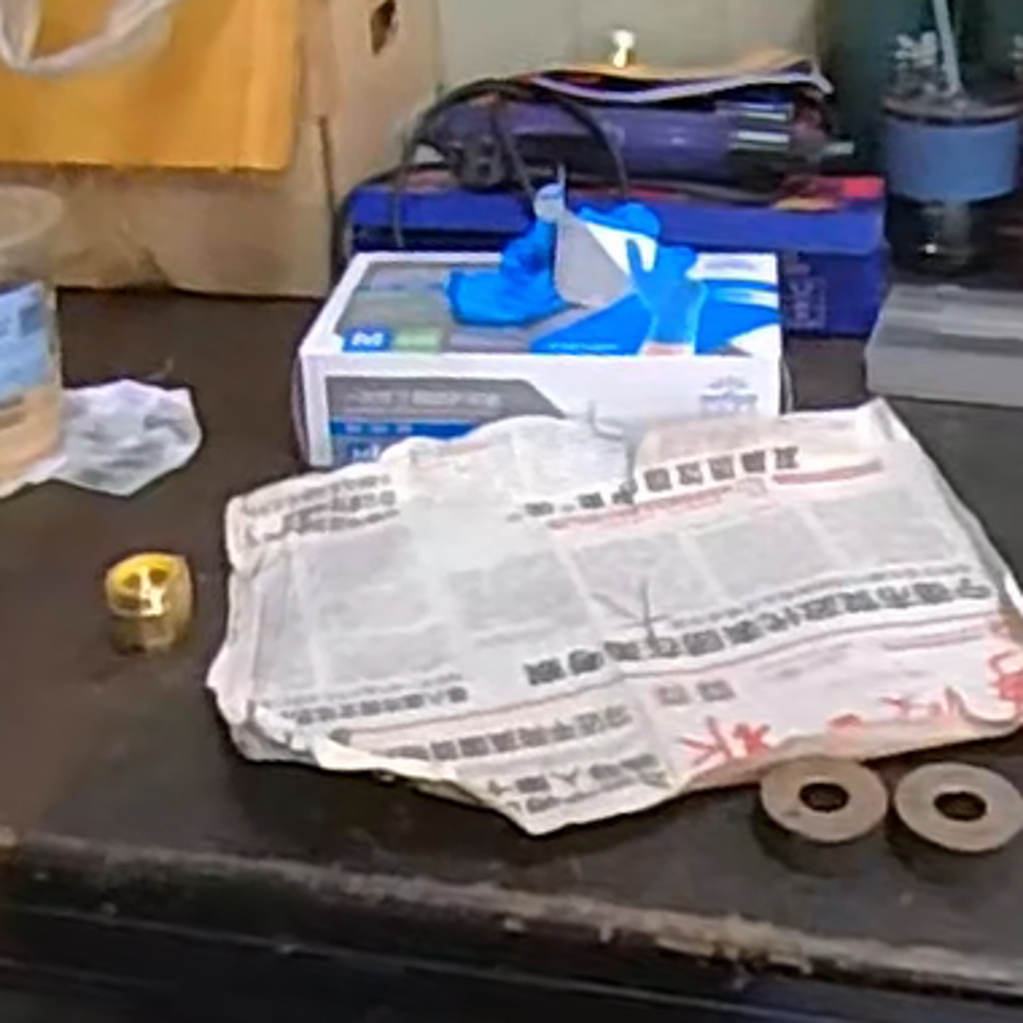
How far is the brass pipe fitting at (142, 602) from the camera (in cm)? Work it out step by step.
Edge pixels: (148, 551), (148, 653)
Physical size ≈ 4.0 cm
Size in pixels = 653 − 551 = 102 px
Focal length ≈ 1650 px
Distance from the camera = focal length × physical size / size in pixels = 1650 × 4.0 / 102 = 64.7 cm
